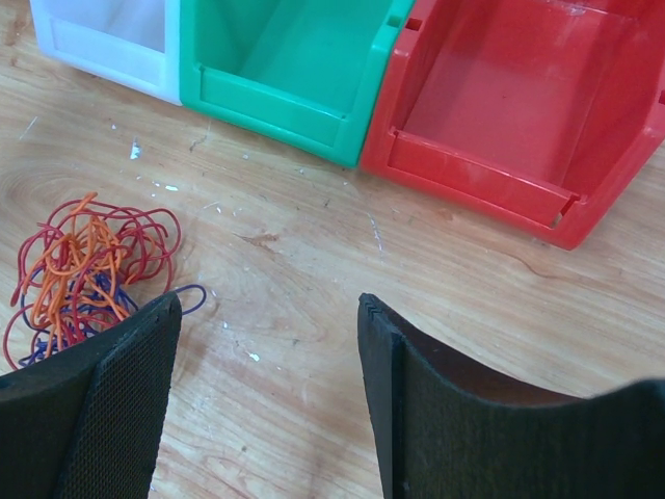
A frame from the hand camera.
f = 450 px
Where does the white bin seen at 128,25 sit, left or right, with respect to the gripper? left
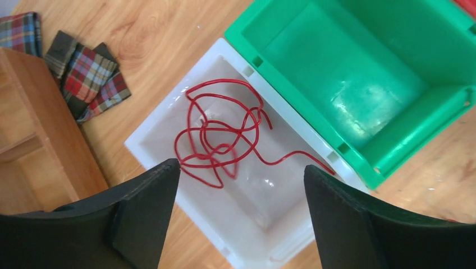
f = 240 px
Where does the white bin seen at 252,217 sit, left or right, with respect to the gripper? right
